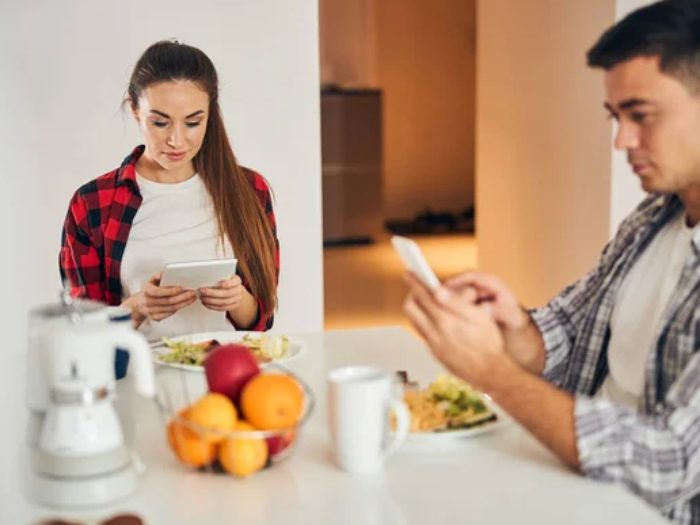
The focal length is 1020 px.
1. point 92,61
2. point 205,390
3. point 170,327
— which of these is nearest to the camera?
point 205,390

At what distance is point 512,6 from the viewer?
470 cm

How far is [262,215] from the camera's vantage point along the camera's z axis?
292cm

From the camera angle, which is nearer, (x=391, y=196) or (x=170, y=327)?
(x=170, y=327)

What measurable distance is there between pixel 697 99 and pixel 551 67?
9.63 ft

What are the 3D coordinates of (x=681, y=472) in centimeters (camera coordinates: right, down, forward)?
(42, 27, 129)

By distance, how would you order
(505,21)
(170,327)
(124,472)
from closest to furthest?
1. (124,472)
2. (170,327)
3. (505,21)

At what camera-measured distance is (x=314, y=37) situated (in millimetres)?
3281

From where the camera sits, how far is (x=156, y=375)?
1.81m

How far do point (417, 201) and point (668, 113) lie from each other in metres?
6.85

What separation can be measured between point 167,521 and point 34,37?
89.2 inches

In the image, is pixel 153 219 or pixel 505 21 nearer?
pixel 153 219

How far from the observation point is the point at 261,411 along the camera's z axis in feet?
4.29

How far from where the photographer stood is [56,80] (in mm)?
3133

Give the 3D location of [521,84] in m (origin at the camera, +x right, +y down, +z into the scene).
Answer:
(0.78, -0.81, 4.64)

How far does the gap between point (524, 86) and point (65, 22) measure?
7.33 feet

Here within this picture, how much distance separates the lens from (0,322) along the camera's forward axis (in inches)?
127

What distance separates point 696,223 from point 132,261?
1.49 meters

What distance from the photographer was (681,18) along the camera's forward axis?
1511 mm

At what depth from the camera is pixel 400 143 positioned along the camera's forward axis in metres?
8.20

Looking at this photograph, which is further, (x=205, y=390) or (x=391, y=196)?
(x=391, y=196)

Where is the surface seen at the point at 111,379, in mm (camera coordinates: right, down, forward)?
(-299, 147, 1293)

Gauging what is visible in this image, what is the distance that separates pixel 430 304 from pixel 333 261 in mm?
5438
